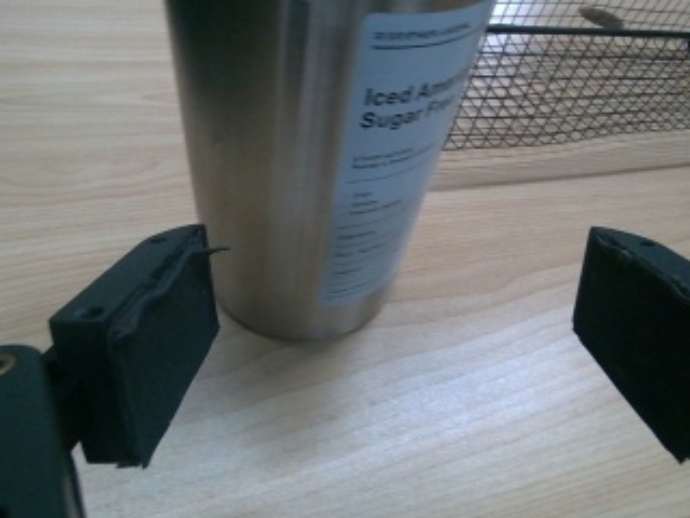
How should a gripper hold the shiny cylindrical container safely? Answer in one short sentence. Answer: Grip it evenly on both sides and keep it upright in case there is liquid inside.
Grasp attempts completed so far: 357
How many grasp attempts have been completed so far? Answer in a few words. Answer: 357 grasp attempts
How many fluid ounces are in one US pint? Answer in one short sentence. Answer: One US pint contains 16 US fluid ounces.
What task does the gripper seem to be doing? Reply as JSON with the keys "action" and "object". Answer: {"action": "approach to grasp", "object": "metal can"}
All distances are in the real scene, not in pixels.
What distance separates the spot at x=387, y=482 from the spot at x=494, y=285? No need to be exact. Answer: About 4in.
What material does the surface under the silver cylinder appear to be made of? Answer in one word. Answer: Wood
